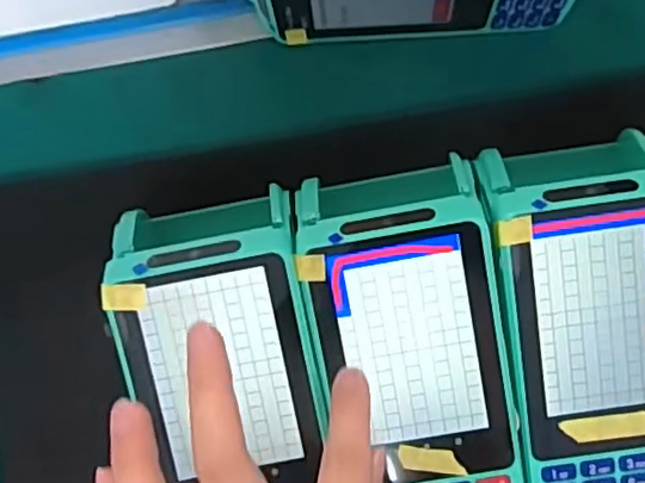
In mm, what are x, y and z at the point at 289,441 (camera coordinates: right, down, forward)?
(-13, 81, 285)

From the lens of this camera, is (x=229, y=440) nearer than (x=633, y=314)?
Yes

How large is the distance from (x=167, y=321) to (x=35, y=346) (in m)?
0.10

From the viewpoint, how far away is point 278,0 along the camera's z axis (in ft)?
1.11

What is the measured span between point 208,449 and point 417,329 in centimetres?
9.7

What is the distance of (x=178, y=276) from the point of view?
0.29 m

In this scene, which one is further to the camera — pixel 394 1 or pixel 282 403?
pixel 394 1

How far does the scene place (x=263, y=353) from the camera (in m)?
0.28

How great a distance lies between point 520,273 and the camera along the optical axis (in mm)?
278

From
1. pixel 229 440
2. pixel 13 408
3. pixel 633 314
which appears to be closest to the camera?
pixel 229 440

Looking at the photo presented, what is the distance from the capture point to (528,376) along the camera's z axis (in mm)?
282

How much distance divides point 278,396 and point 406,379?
0.05 m

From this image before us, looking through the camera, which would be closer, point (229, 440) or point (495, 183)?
point (229, 440)

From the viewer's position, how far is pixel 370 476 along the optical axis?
25.2cm

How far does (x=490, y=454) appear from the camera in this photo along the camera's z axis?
0.28m

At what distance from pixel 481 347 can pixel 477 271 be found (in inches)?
1.20

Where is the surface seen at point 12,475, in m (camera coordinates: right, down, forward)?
(-0.142, 0.108, 0.331)

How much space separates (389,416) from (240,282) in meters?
0.08

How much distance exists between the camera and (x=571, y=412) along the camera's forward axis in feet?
0.92

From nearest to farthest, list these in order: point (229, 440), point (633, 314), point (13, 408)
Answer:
point (229, 440), point (633, 314), point (13, 408)

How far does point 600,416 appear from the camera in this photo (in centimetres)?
28.1

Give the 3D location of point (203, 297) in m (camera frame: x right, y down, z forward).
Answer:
(-0.046, 0.023, 0.283)

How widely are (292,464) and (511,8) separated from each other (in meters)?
0.23
